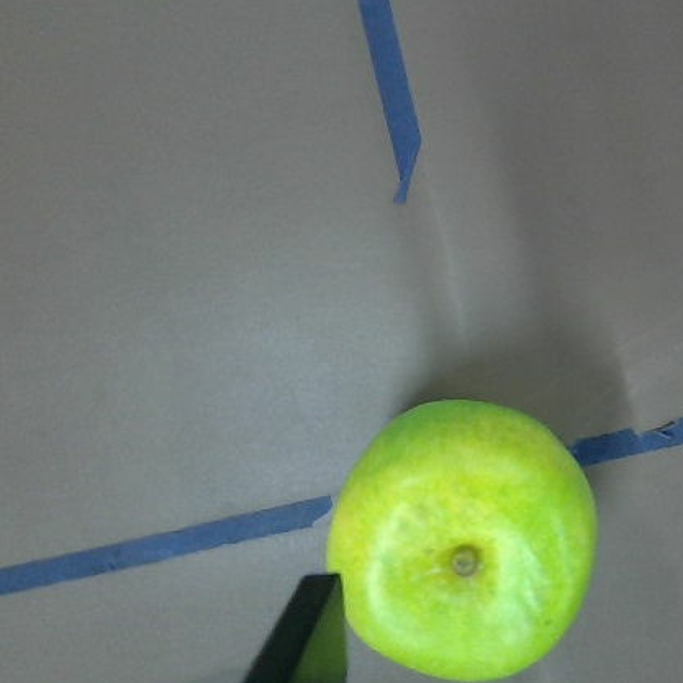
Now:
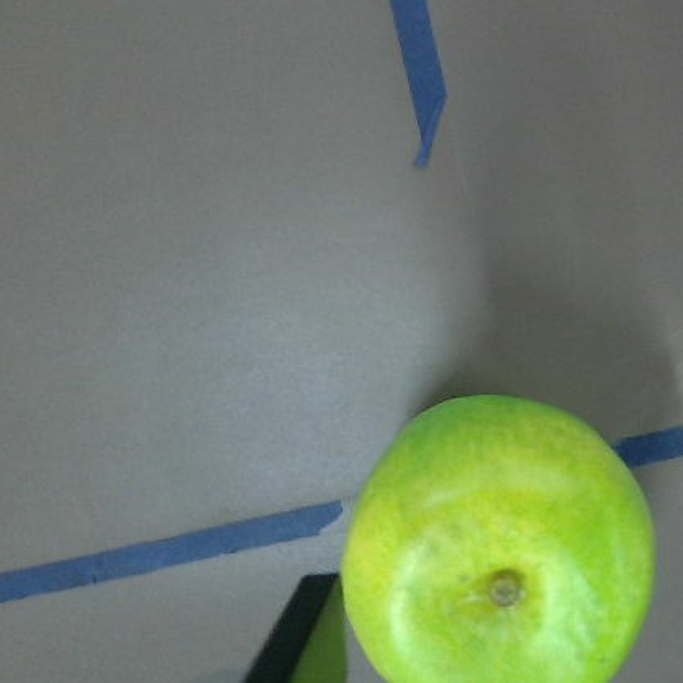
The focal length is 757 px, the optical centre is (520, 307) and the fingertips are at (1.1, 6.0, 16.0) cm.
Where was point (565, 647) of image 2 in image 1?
[516, 611]
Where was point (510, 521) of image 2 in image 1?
[467, 502]
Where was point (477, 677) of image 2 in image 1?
[441, 637]
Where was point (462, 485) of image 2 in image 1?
[427, 471]
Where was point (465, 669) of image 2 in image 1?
[431, 630]
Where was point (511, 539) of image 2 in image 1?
[468, 517]
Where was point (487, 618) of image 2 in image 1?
[449, 586]
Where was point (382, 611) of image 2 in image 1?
[360, 580]
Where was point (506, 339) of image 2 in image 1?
[475, 352]
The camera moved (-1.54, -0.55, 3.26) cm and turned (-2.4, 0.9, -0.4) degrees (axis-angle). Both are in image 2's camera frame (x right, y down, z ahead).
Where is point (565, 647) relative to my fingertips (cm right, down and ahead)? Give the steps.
In image 1: (516, 611)
Lens distortion: small
With the camera's turn undone = (516, 611) rotated by (2.4, -0.9, 0.4) degrees = (502, 575)
Shift in y = 575 - 647 = -72 px
Pixels from centre = 575 - 307 = 268 px
Depth = (focal length * move down - pixels from centre * move ahead) / shift = (757 * (-0.55) - 268 * 3.26) / (-72) = (-416.35 - 873.68) / (-72) = -1290.03 / (-72) = 17.9 cm
Right of the camera = (x - centre x) * depth / focal length = (565 - 520) * 17.9 / 757 = 1.1 cm
Down from the camera = (y - centre y) * depth / focal length = (647 - 307) * 17.9 / 757 = 8.0 cm
Offset = (right, down, depth) - fingertips = (1.1, 8.0, 17.9) - (1.1, 6.0, 16.0) = (0.0, 2.0, 1.9) cm
Between the fingers? no
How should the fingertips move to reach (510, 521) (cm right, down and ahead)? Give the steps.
In image 1: (467, 502)
Lens distortion: small
With the camera's turn undone = (467, 502) rotated by (2.4, -0.9, 0.4) degrees = (454, 468)
Shift in x = 454 - 510 = -56 px
Pixels from centre = 454 - 520 = -66 px
Depth = (focal length * move right - pixels from centre * move ahead) / shift = (757 * (-1.54) - (-66) * 3.26) / (-56) = (-1165.78 - (-215.16)) / (-56) = -950.62 / (-56) = 17.0 cm
Right of the camera = (x - centre x) * depth / focal length = (510 - 520) * 17.0 / 757 = -0.2 cm
Down from the camera = (y - centre y) * depth / focal length = (521 - 307) * 17.0 / 757 = 4.8 cm
Offset = (right, down, depth) - fingertips = (-0.2, 4.8, 17.0) - (1.1, 6.0, 16.0) = (-1.3, -1.2, 1.0) cm
Between the fingers? maybe
